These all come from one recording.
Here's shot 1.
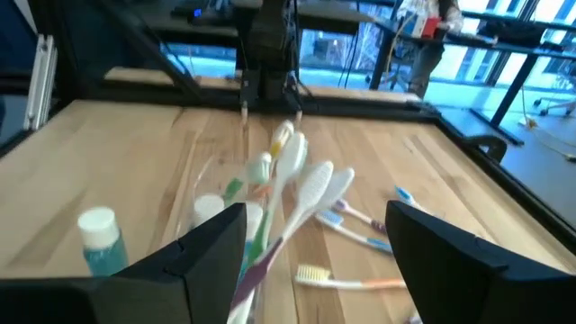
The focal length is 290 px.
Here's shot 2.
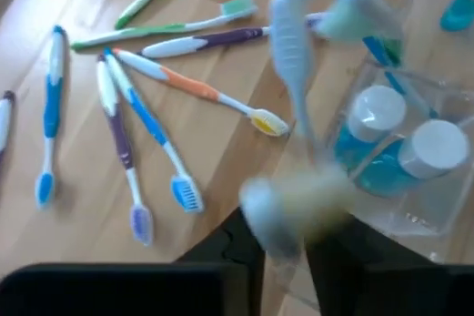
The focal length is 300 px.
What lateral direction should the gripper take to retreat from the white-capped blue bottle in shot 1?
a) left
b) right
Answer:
b
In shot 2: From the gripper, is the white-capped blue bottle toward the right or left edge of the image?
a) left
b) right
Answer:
b
